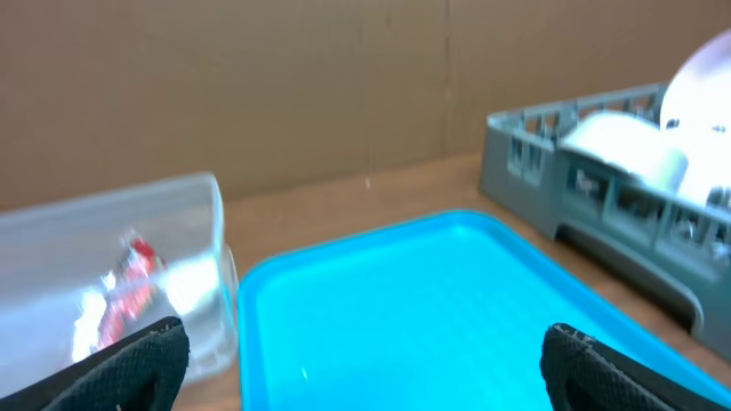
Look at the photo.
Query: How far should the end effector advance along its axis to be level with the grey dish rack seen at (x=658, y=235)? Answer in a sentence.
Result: It's 20.2 cm.
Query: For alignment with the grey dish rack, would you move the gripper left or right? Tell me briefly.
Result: Right for the grey dish rack.
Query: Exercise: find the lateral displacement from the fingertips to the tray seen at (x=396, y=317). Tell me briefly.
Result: 2.9 cm right.
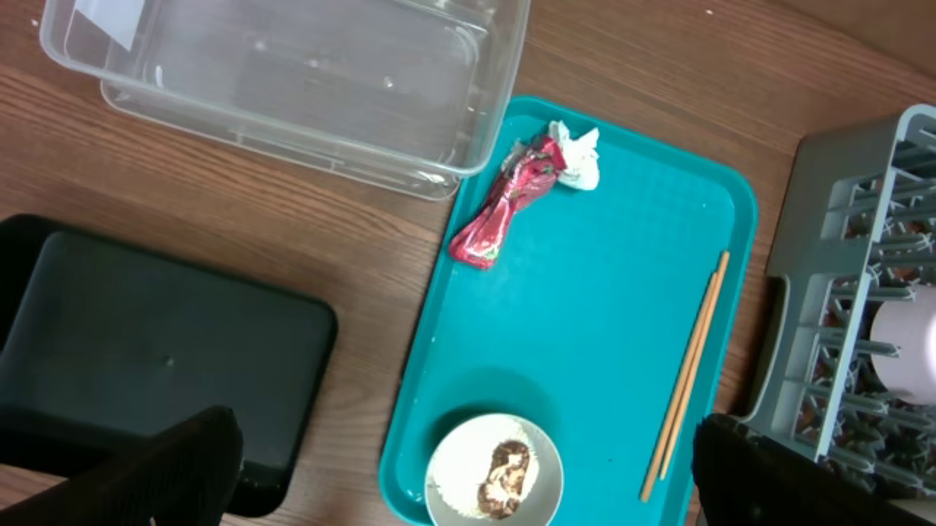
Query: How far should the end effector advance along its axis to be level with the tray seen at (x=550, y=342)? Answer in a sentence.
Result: It's 31.3 cm.
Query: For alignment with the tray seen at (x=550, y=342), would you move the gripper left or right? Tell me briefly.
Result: Right for the tray seen at (x=550, y=342).
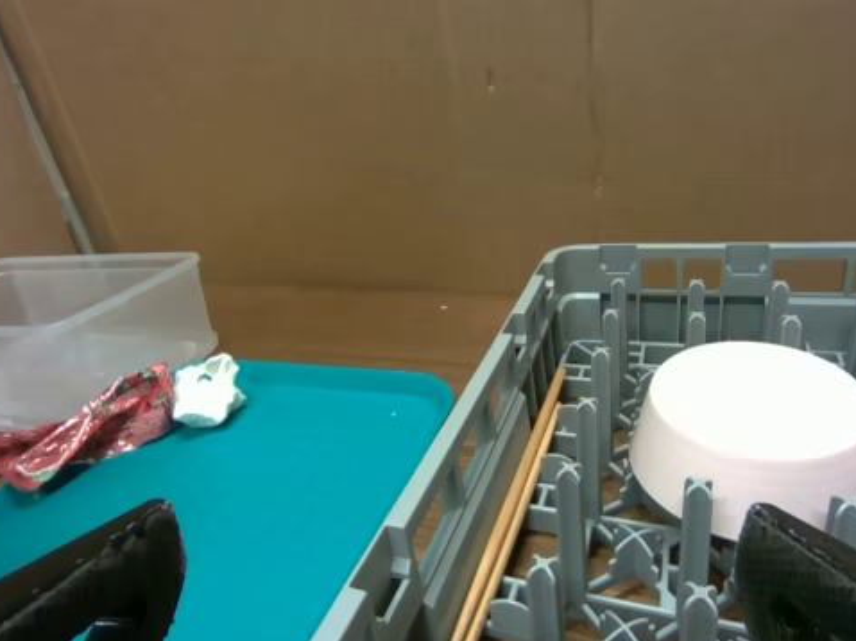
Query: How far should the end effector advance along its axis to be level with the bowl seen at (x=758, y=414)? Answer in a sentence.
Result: It's 14.8 cm.
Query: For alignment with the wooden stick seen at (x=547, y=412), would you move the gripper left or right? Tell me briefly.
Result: Right for the wooden stick seen at (x=547, y=412).
